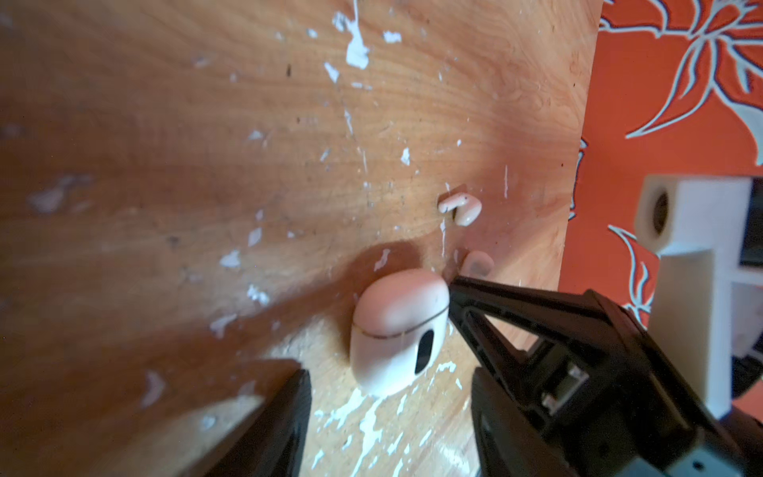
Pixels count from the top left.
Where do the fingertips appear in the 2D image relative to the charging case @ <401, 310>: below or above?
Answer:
below
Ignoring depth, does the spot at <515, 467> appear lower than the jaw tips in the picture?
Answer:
yes
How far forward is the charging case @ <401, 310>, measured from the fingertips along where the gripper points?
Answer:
about 1.4 cm
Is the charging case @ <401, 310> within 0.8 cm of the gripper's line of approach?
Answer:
no
